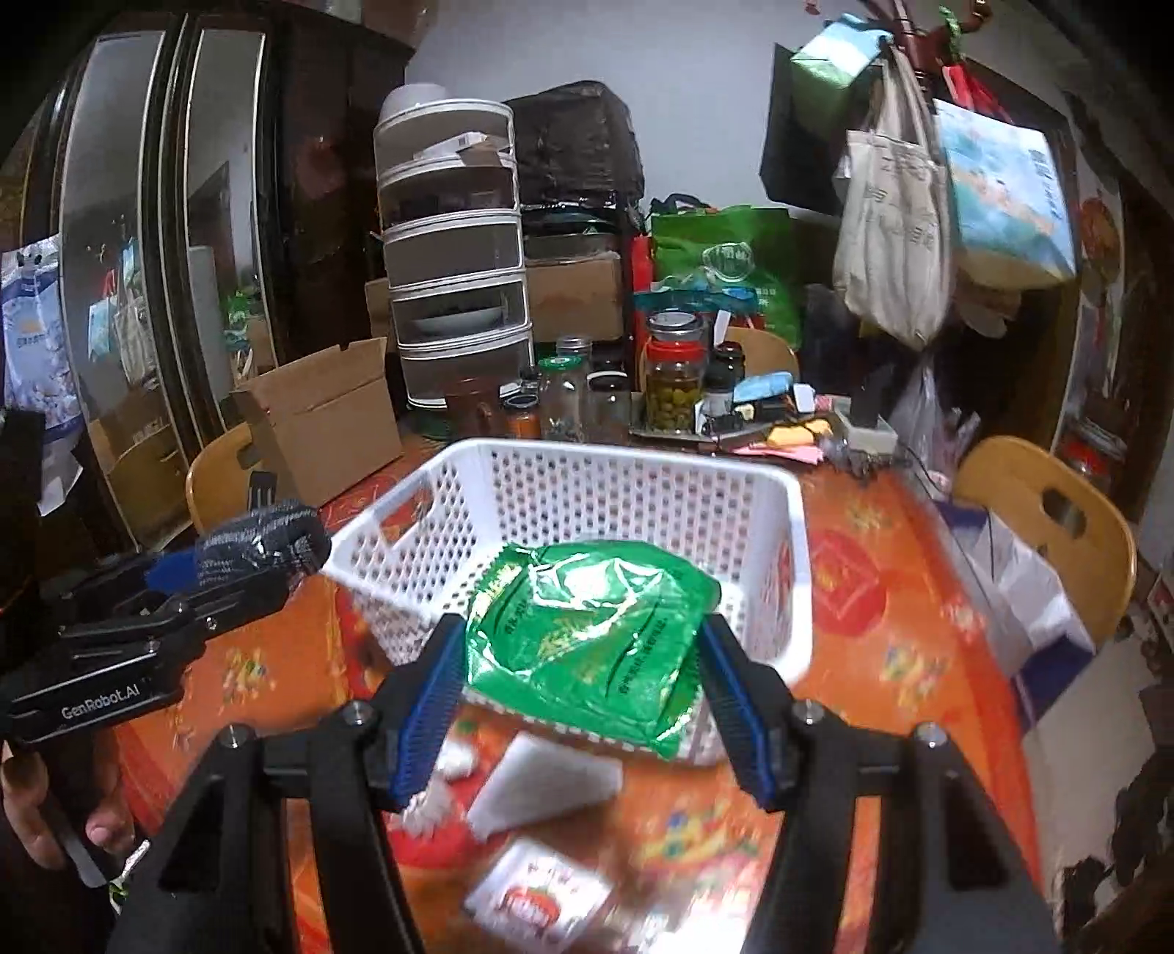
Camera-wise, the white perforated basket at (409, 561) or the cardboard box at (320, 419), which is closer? Closer: the white perforated basket
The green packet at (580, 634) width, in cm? Roughly 6.2 cm.
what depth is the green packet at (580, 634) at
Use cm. Estimated at 11.2 cm.
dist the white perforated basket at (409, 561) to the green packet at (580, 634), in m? Best guess: 0.285 m.
